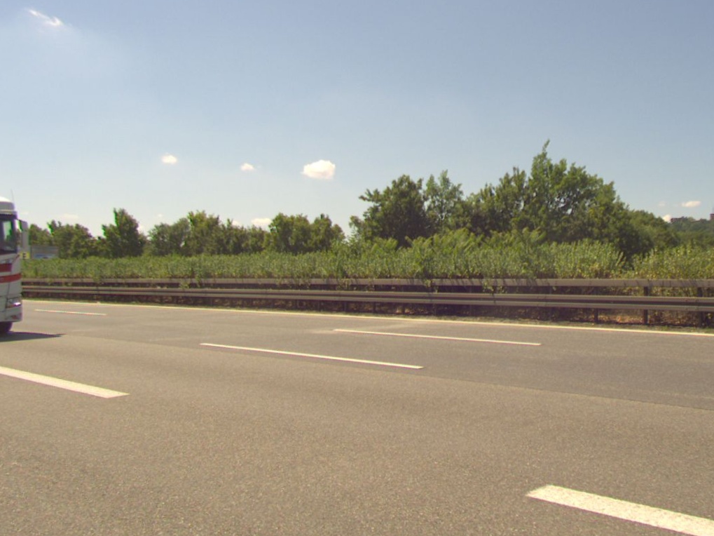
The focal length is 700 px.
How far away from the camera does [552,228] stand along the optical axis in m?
43.6

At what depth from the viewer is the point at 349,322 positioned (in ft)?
66.5

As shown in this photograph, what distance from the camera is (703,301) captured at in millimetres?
14942

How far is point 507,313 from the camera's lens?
64.7ft

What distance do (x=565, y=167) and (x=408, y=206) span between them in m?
11.9

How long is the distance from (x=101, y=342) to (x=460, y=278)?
9.72 metres

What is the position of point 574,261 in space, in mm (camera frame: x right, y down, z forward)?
(5818, -164, 18183)

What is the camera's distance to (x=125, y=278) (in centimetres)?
3452

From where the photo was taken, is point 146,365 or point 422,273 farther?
point 422,273

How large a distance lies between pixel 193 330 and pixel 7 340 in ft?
13.7

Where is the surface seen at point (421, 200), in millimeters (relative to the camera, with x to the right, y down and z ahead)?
(4938, -4948, 52363)

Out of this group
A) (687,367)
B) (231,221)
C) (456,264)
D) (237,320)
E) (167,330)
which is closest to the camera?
(687,367)

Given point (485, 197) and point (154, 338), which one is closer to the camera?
point (154, 338)

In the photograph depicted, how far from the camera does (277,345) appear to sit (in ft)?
47.1

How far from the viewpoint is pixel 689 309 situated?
49.7ft

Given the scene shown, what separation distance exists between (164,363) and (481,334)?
700 centimetres

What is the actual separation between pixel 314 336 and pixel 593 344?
6.35 meters

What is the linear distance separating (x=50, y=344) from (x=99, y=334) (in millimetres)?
2140

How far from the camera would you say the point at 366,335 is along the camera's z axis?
16303 millimetres

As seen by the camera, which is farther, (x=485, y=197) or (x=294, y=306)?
(x=485, y=197)

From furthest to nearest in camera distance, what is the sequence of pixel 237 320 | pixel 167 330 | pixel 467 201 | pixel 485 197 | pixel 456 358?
pixel 467 201
pixel 485 197
pixel 237 320
pixel 167 330
pixel 456 358

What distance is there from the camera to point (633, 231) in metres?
39.1

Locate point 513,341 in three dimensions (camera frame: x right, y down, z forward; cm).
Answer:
(322, 146, 1404)
